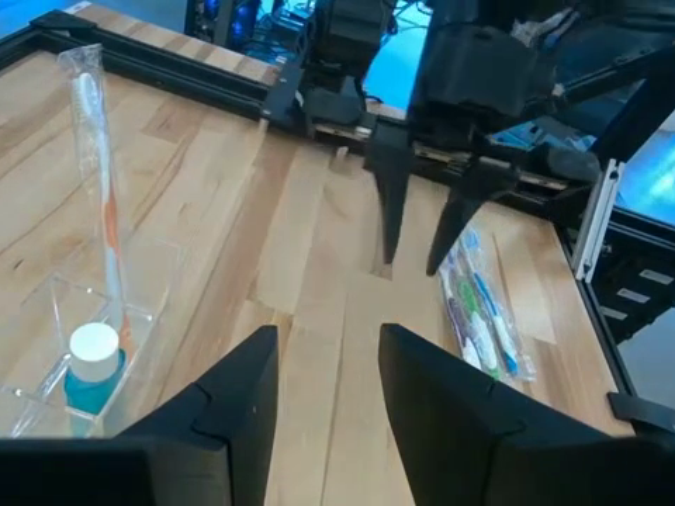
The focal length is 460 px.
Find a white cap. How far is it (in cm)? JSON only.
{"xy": [94, 357], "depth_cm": 21.5}
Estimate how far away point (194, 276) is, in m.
0.391
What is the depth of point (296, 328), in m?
0.380
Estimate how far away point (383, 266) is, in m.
0.463
